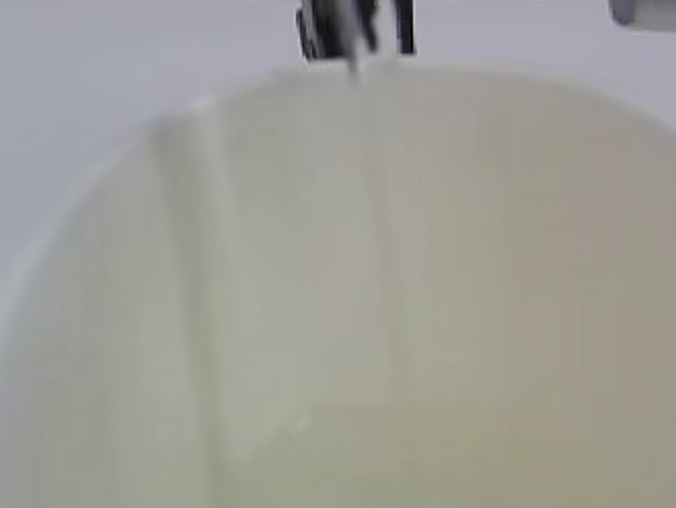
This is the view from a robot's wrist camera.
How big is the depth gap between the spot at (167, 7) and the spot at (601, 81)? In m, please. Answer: ~0.123 meters
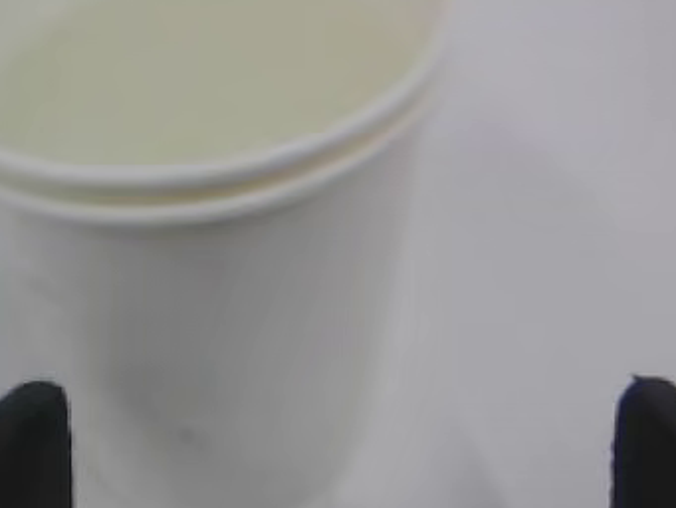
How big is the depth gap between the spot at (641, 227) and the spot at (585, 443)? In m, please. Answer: ~0.038 meters
